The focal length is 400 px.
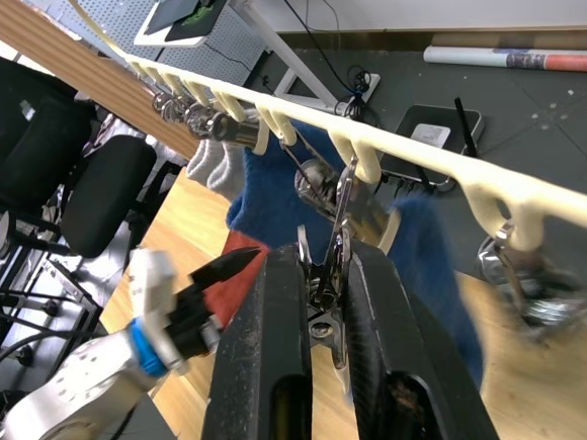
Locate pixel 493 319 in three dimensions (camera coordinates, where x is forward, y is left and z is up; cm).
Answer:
(31.3, -15.7, -7.8)

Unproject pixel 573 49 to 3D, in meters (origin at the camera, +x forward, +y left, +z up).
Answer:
(0.998, -0.713, 0.436)

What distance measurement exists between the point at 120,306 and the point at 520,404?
0.564 metres

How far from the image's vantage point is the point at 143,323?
31.8 cm

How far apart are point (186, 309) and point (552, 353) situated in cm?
28.0

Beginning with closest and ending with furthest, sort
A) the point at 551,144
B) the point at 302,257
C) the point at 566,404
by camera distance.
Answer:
the point at 302,257 < the point at 566,404 < the point at 551,144

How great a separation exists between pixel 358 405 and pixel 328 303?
0.029m

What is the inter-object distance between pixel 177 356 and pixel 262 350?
0.954ft

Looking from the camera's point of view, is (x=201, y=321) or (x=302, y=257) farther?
(x=201, y=321)

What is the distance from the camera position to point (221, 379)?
64 millimetres

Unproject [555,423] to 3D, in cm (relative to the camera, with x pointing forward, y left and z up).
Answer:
(26.9, -17.5, -13.6)

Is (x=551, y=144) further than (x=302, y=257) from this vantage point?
Yes

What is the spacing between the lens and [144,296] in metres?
0.308

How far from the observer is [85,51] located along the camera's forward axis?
1.485 feet

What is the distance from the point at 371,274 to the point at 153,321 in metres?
0.281

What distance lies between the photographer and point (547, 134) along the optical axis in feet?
3.241

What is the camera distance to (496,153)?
3.404 ft

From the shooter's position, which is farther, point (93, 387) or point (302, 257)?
point (93, 387)

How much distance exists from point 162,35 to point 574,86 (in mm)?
1111

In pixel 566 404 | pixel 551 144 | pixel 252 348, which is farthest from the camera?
pixel 551 144

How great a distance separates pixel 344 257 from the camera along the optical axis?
91 millimetres

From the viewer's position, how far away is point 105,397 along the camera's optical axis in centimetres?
30.4

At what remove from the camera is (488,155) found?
3.434 ft
